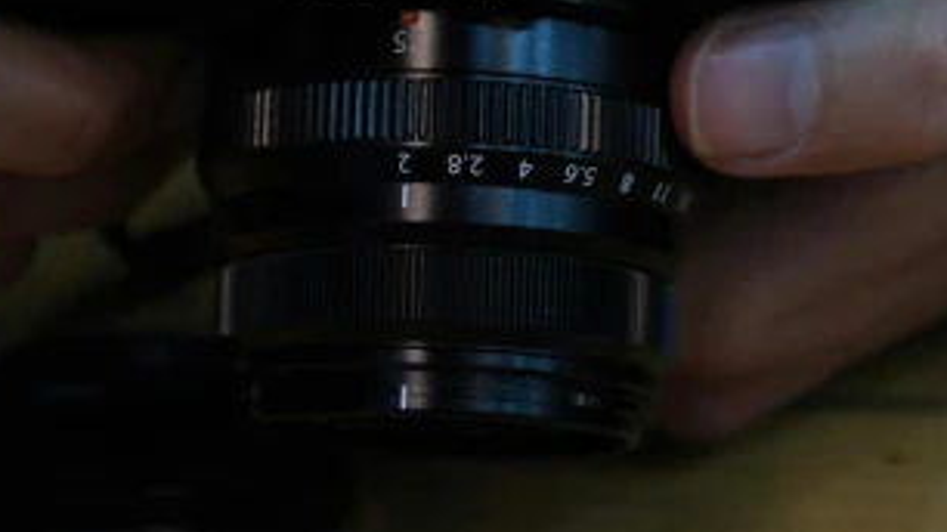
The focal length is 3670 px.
At what distance from the camera does the camera lens at pixel (450,224) appear, in millimetres?
Roughly 393 mm.
How far from the camera would you say the lens focus ring at pixel (447,292) is, in millimetres?
Roughly 391 mm.
If I'm looking through this camera, how far away is the lens aperture ring at pixel (453,119), in millimetres?
Roughly 392 mm.
